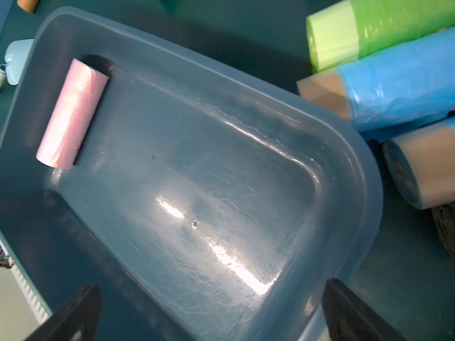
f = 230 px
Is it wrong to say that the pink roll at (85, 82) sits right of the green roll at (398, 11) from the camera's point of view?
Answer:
Yes.
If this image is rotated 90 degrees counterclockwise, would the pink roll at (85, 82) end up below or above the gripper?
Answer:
Below.
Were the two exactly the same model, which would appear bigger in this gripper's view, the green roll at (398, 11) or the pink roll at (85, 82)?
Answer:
The green roll.
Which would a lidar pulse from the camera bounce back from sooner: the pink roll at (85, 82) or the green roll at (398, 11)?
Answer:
The green roll.
